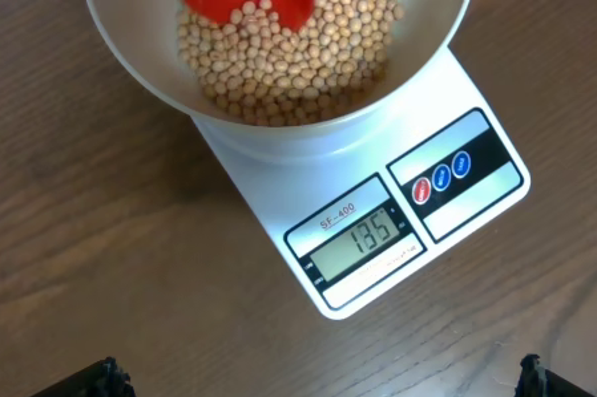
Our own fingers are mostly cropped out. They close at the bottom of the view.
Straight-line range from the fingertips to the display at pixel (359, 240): 0.163 m.
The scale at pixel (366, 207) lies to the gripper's right.
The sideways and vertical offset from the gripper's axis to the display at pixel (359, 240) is 0.020 m right and 0.040 m down.
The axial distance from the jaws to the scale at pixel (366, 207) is 0.165 m.
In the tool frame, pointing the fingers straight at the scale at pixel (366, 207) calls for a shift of 0.024 m right and 0.022 m down.
